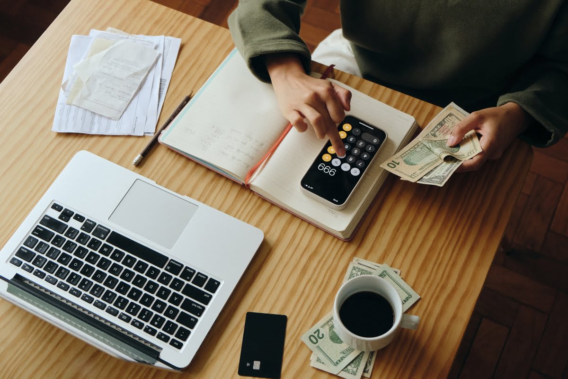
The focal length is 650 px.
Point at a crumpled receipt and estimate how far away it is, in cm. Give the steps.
Pixel: (111, 78)
Edge pixels: (73, 104), (152, 48)
Size in pixels = √((152 − 73)² + (104 − 48)²) = 97 px
Actual size ≈ 14.1 cm
Distance = focal length × actual size ÷ size in pixels = 650 × 14.1 ÷ 97 = 94.5 cm
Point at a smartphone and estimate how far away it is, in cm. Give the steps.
Pixel: (346, 168)
Edge pixels: (316, 199), (372, 125)
Size in pixels = √((372 − 316)² + (199 − 125)²) = 93 px
Actual size ≈ 11.9 cm
Distance = focal length × actual size ÷ size in pixels = 650 × 11.9 ÷ 93 = 83.2 cm
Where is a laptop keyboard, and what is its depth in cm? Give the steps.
Pixel: (117, 276)
Edge pixels: (28, 235), (200, 315)
Size in pixels = √((200 − 28)² + (315 − 235)²) = 190 px
Actual size ≈ 23.4 cm
Distance = focal length × actual size ÷ size in pixels = 650 × 23.4 ÷ 190 = 80.1 cm
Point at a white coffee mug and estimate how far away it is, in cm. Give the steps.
Pixel: (383, 292)
Edge pixels: (339, 288), (415, 328)
Size in pixels = √((415 − 339)² + (328 − 288)²) = 86 px
Actual size ≈ 9.7 cm
Distance = focal length × actual size ÷ size in pixels = 650 × 9.7 ÷ 86 = 73.3 cm
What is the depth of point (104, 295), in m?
0.79
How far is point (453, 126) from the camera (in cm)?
85.3
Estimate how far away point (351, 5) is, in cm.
95.9
